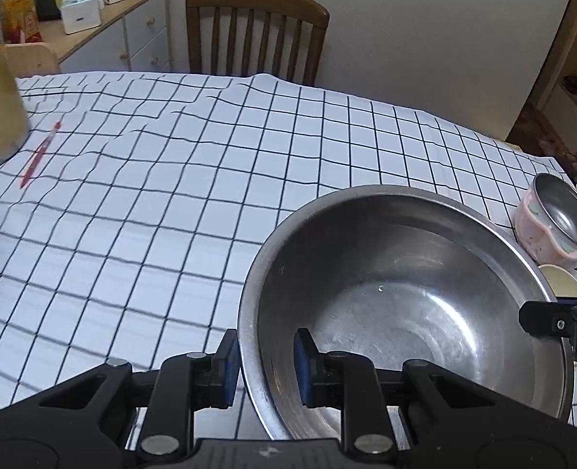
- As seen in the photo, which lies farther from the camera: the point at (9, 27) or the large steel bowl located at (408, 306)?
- Probably the point at (9, 27).
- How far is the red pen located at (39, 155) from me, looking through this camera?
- Looks like 39.7 centimetres.
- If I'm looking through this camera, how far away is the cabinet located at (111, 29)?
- That's 70.2 centimetres.
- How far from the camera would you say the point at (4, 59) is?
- 33.9 centimetres, roughly.
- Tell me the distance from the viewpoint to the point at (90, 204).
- It's about 35.9 centimetres away.
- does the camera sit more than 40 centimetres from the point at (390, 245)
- No
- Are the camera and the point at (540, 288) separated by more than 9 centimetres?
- Yes
